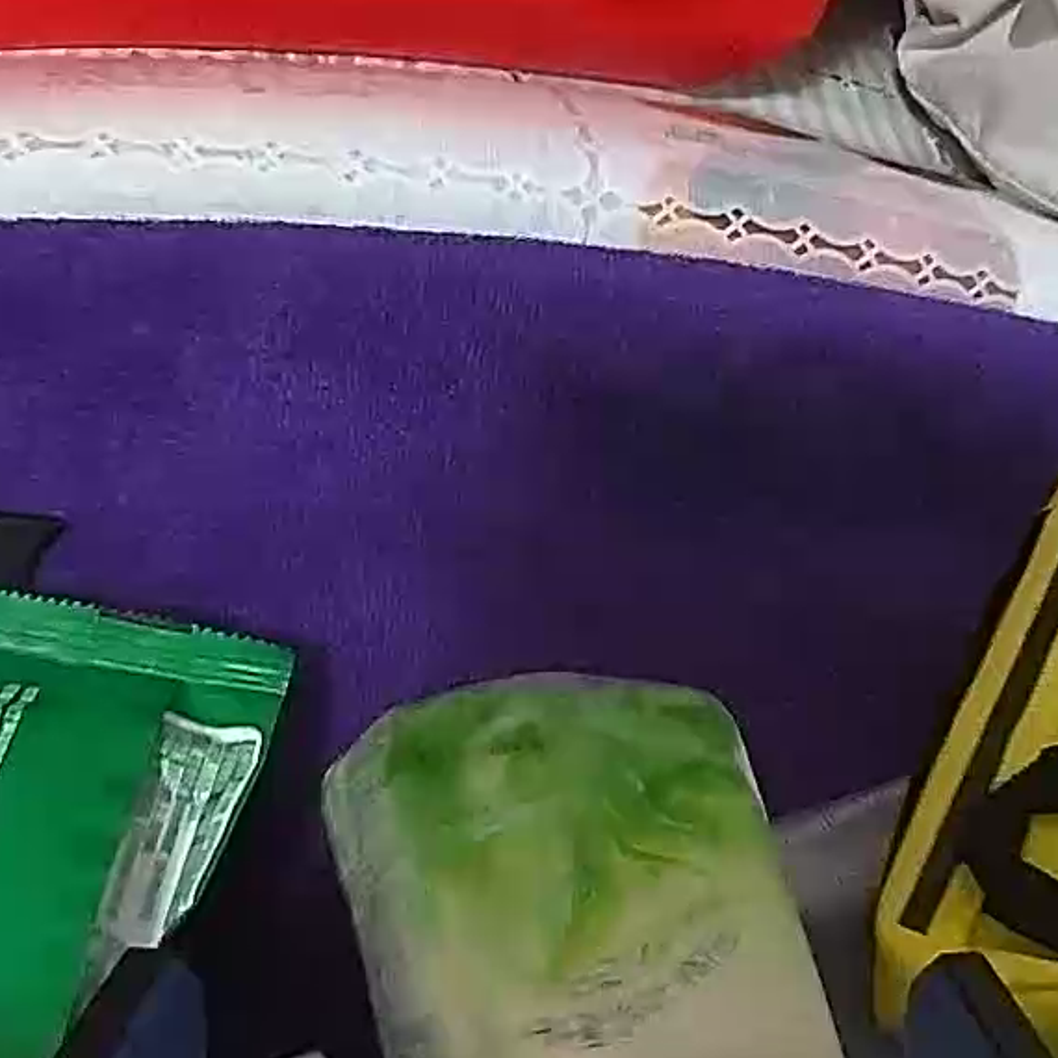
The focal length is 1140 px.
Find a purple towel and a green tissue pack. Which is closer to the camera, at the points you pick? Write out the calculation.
Purple towel: pixel (427, 457), depth ≈ 18.1 cm
Green tissue pack: pixel (604, 995), depth ≈ 13.0 cm
Depths: 13.0 < 18.1
Answer: green tissue pack
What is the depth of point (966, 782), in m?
0.17
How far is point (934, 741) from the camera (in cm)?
18.2
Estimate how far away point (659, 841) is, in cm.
13.8
